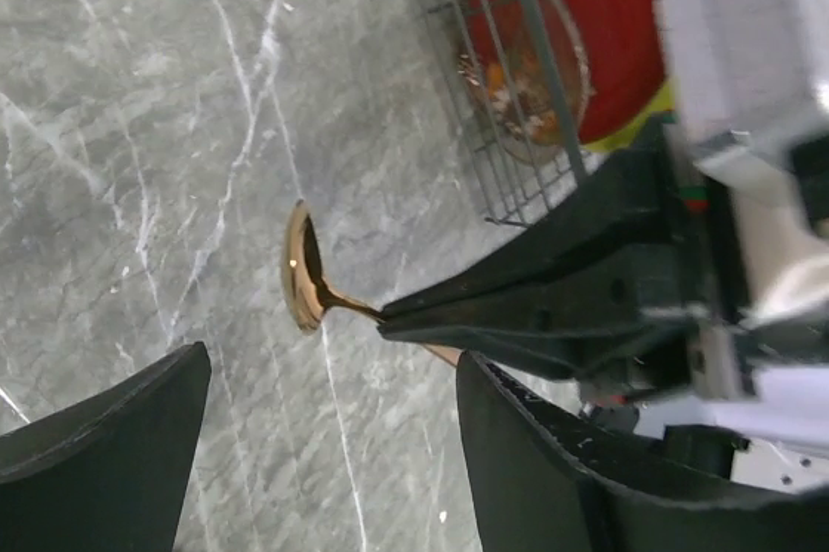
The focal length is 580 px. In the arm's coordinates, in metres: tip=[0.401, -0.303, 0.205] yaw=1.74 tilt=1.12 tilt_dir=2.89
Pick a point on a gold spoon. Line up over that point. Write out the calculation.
Gold spoon: at (311, 296)
Where the gripper would land: (105, 348)
Gap right in the picture ≈ 0.017 m
Gap up in the picture ≈ 0.018 m
Picture right, in the arm's axes = (cos(yaw), sin(yaw)) = (cos(1.74), sin(1.74)) = (-0.168, 0.986)
Picture up, in the arm's axes = (-sin(yaw), cos(yaw)) = (-0.986, -0.168)
Move = gap right * picture right + gap up * picture up = 0.017 * (-0.168, 0.986) + 0.018 * (-0.986, -0.168) = (-0.021, 0.014) m
Target = tip + move = (0.401, -0.303) + (-0.021, 0.014) = (0.380, -0.289) m
Distance to move = sqrt((-0.021)^2 + 0.014^2) = 0.025 m
Lined up already (within 0.02 m)? 0.025 >= 0.02, so no
